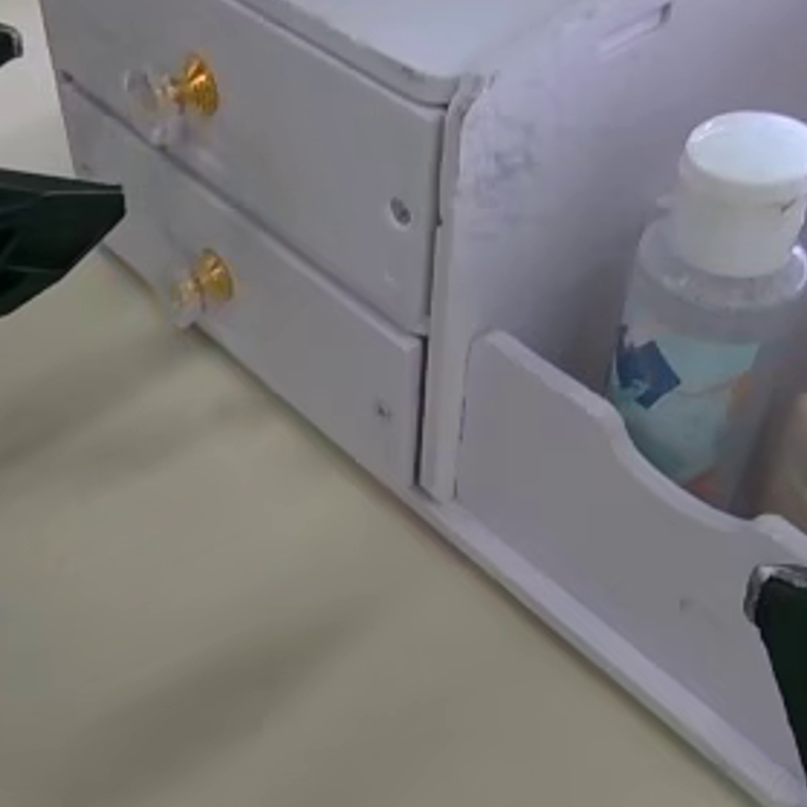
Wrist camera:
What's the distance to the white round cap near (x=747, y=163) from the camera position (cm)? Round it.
19
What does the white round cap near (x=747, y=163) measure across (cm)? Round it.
2
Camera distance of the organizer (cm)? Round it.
21
